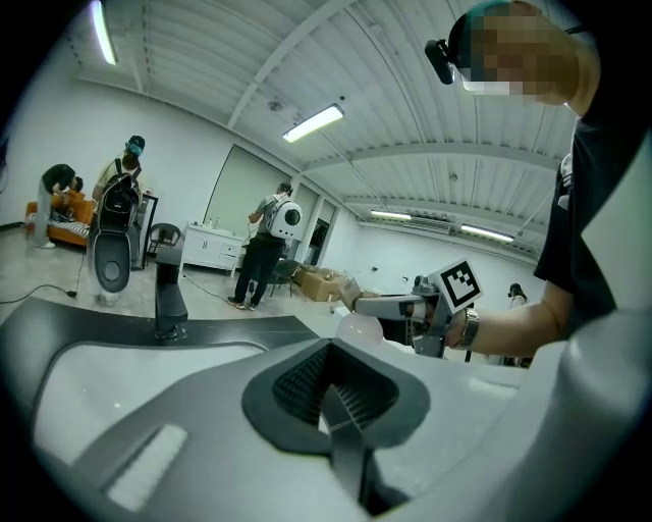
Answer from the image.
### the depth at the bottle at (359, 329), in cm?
23 cm or so.

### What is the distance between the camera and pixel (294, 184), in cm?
Roughly 350 cm from the viewpoint.

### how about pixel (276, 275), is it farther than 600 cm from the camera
No.

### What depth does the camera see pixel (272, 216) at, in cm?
161 cm.

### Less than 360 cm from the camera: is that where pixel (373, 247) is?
No.

